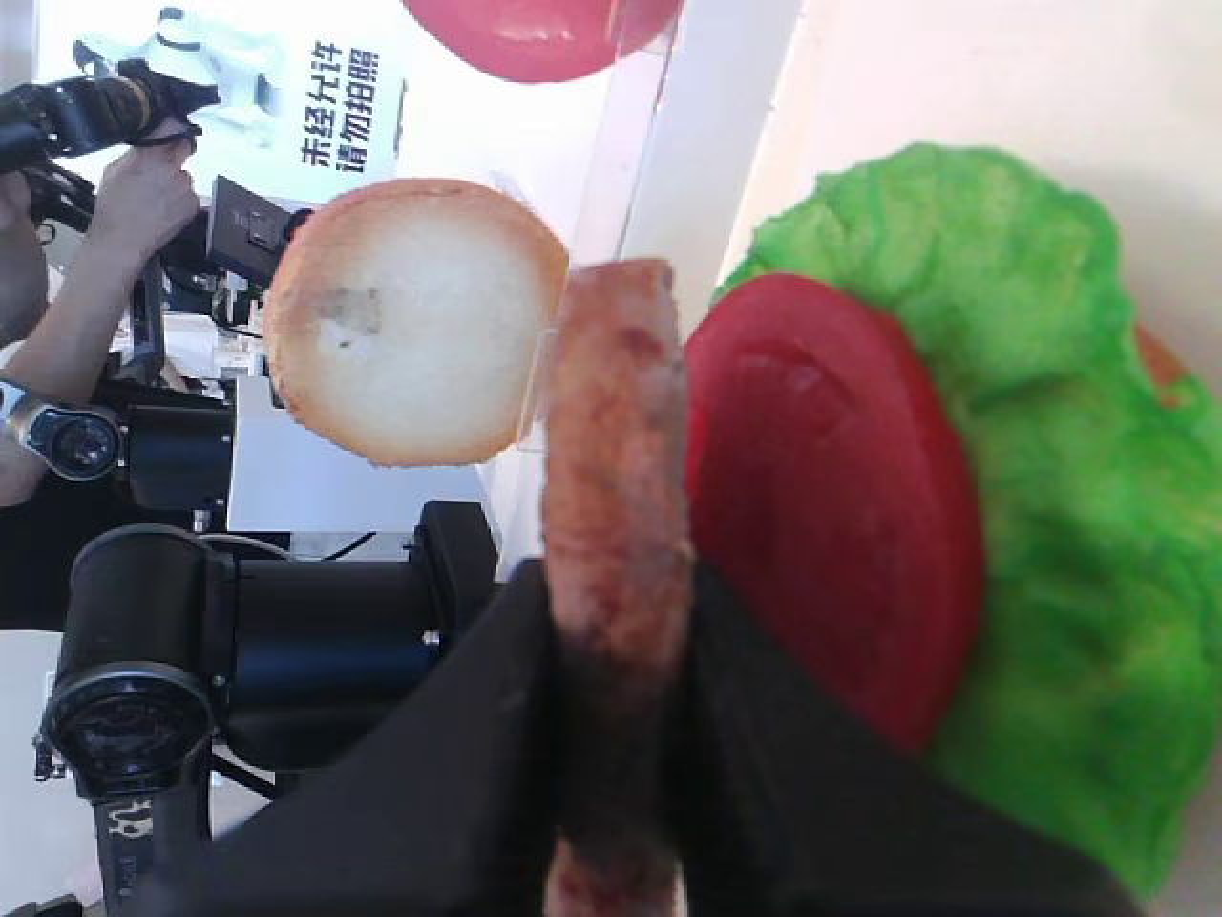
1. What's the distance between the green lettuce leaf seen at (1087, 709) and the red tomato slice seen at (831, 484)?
4.5 centimeters
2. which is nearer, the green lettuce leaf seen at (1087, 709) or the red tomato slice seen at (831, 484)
the green lettuce leaf
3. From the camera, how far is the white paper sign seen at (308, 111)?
270.6 centimeters
